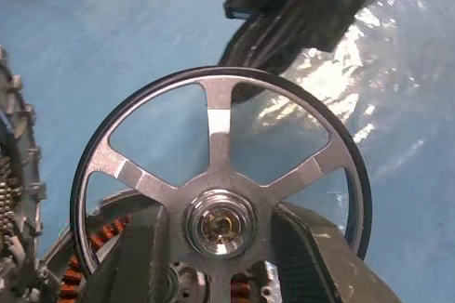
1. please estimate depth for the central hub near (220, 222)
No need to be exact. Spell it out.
ten centimetres
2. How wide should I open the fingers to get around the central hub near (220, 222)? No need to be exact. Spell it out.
two centimetres
